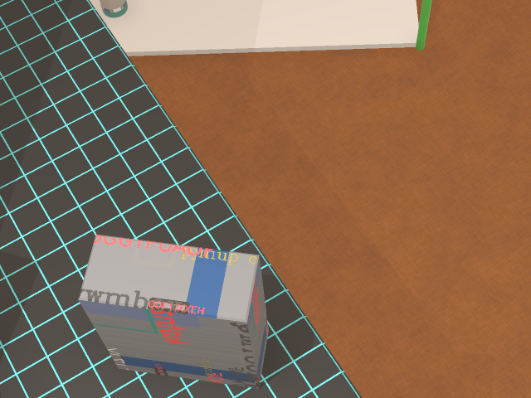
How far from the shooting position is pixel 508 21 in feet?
5.412

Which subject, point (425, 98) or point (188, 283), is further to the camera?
point (425, 98)

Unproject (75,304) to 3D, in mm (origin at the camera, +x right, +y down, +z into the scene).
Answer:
(-98, 54, 477)

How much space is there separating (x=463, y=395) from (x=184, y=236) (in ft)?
3.082

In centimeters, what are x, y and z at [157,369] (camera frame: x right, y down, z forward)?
(-5.2, 8.3, 44.9)

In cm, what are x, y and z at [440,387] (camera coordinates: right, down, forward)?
(25.3, 27.3, 134.0)

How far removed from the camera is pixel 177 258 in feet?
1.266

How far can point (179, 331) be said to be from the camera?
39.4cm

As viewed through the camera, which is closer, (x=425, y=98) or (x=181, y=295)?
(x=181, y=295)

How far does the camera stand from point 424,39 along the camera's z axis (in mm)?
1603

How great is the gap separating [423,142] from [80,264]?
1.118 metres

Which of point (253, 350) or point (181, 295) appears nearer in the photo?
point (181, 295)

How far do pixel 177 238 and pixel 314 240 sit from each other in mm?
978

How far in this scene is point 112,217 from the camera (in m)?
0.500

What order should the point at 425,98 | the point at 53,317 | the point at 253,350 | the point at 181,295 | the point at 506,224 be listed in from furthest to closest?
the point at 425,98 → the point at 506,224 → the point at 53,317 → the point at 253,350 → the point at 181,295

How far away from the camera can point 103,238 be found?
392mm

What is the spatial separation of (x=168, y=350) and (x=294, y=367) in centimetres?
7.0

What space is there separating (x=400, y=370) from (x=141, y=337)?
0.996m

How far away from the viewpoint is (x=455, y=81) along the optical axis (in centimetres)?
159.3

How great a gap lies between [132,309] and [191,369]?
0.238 ft

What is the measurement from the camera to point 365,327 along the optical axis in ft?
4.556

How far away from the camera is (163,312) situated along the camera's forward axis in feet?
1.235

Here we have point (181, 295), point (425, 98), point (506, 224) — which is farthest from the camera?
point (425, 98)
